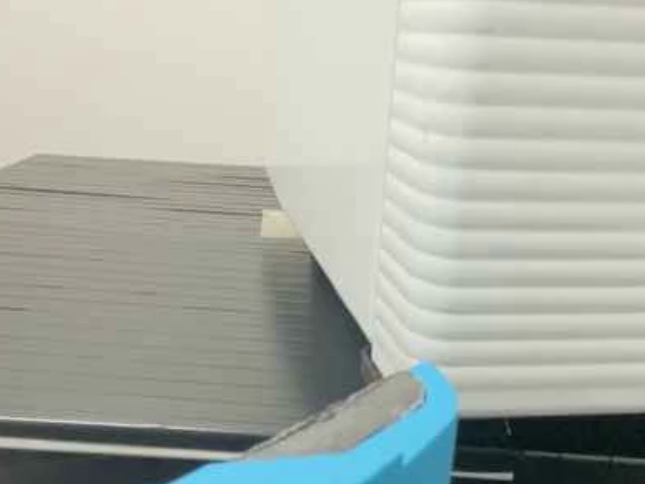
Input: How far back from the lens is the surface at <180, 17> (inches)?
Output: Approx. 41.6in
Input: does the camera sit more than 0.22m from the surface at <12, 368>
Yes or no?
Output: Yes
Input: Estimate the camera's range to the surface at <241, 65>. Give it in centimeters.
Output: Approx. 107.1cm
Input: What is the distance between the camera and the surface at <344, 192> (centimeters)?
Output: Approx. 29.3cm
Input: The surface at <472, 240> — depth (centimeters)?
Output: Approx. 19.2cm
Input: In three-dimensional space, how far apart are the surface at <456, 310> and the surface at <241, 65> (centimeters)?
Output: Approx. 92.5cm
